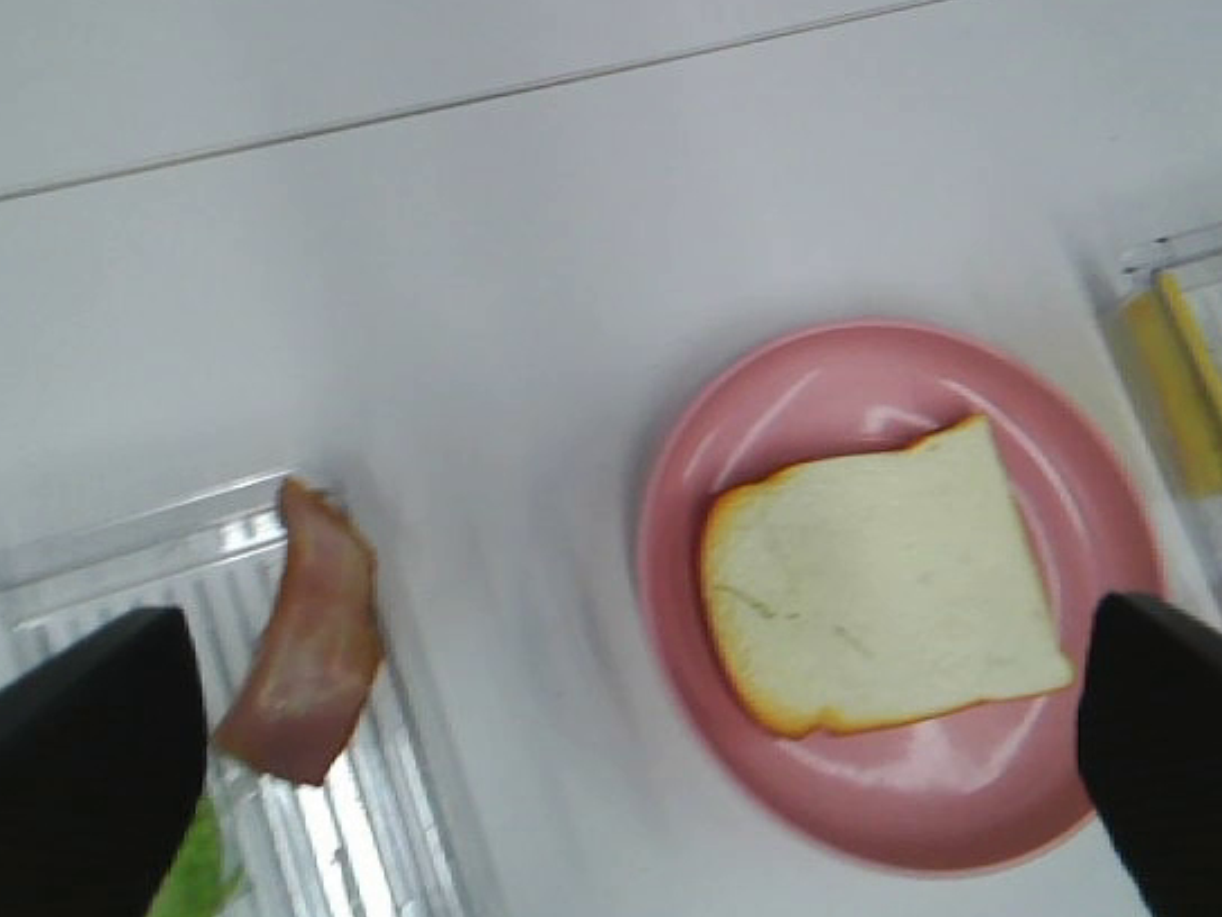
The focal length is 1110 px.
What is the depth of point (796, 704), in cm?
40.7
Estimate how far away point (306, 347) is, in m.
0.44
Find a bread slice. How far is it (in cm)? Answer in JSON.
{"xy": [874, 594], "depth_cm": 42.0}
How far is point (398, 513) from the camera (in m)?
0.43
